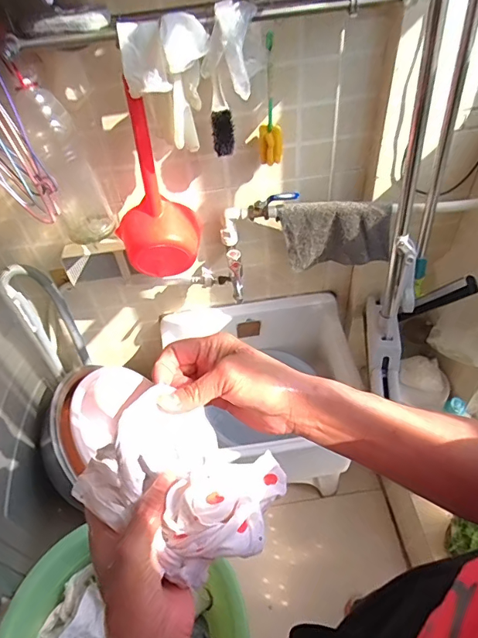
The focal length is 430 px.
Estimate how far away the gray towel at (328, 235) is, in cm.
96.2
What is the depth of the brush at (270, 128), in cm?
77.8
